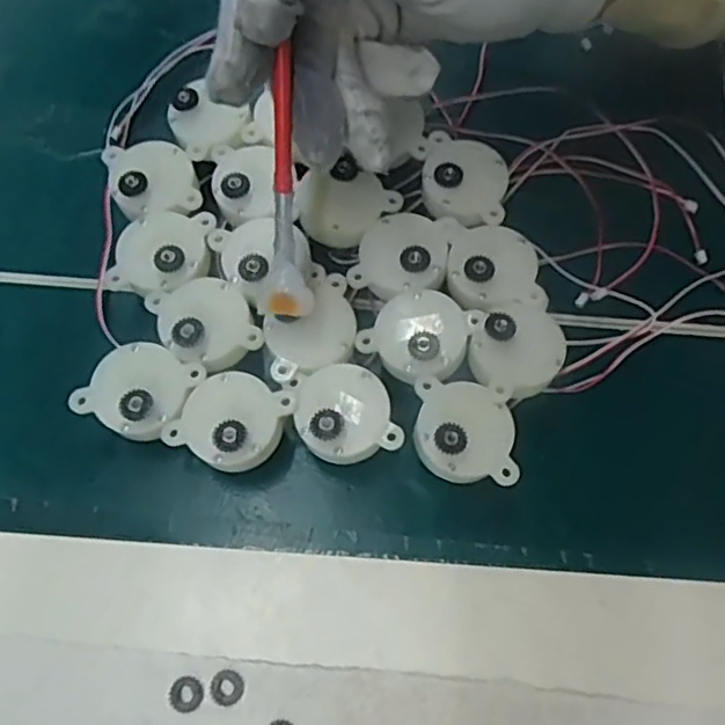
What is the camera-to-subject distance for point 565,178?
11.95 inches

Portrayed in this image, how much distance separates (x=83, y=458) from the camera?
0.268 m

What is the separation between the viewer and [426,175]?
0.279 meters

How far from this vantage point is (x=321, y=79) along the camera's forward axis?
0.219 m

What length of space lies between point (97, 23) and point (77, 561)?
0.791 ft

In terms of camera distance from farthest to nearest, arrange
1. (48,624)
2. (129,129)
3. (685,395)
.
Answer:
(129,129), (685,395), (48,624)

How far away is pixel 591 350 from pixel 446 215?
0.242 feet

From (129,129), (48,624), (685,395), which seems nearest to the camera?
(48,624)

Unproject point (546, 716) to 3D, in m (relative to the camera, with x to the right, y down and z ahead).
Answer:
(0.059, 0.113, 0.234)

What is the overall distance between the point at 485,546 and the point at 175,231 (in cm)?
16.0

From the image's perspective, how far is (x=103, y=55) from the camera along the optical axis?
12.94 inches

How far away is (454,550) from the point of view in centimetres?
25.5

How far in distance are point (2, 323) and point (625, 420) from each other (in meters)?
0.242

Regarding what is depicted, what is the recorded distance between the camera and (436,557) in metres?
0.253

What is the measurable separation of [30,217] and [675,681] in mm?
295

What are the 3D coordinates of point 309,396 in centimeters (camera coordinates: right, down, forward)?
(-1.8, 1.2, 24.7)

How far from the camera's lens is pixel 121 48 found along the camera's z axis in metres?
0.330

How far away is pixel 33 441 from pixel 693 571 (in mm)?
239

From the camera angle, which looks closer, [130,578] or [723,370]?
[130,578]

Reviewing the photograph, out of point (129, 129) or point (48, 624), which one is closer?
point (48, 624)

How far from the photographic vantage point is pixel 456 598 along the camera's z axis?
0.249m

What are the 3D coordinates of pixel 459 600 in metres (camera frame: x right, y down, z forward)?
(0.033, 0.081, 0.248)

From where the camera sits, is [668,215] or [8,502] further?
[668,215]
